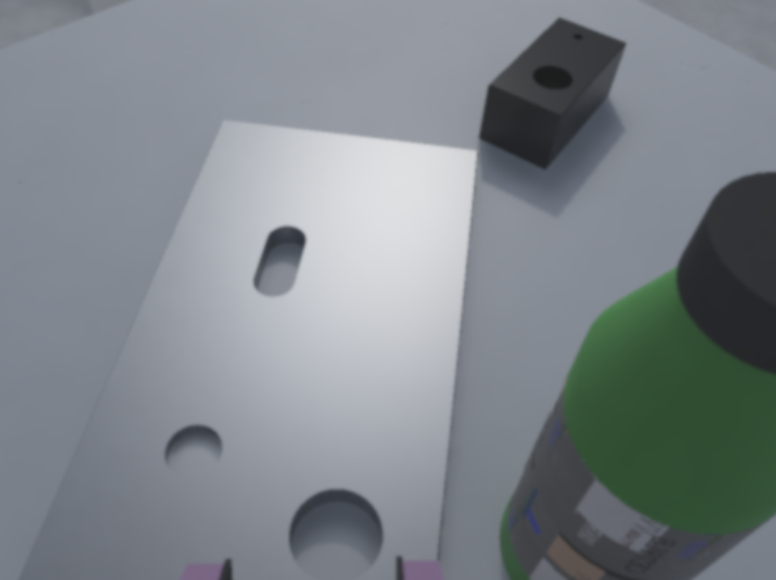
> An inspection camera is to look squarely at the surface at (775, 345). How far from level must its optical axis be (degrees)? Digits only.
0
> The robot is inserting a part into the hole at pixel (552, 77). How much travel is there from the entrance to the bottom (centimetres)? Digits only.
0.8
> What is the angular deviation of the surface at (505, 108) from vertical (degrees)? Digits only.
0
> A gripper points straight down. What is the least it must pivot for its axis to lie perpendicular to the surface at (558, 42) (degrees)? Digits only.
0
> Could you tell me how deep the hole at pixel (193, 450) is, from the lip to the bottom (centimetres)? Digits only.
0.5
